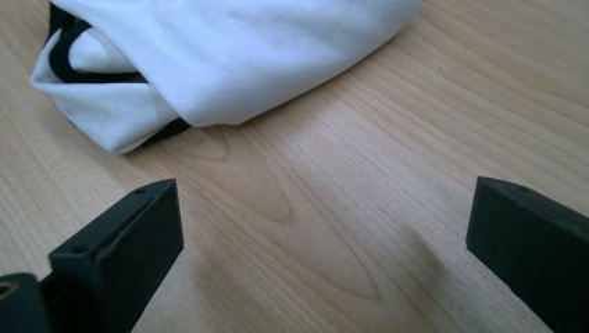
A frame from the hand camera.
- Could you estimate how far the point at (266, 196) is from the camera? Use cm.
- 11.8 centimetres
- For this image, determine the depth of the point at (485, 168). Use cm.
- 12.3 centimetres
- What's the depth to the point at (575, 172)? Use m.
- 0.122 metres
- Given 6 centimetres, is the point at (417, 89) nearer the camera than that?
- no
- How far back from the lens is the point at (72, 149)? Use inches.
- 5.0 inches
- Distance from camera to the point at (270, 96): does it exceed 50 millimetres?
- yes
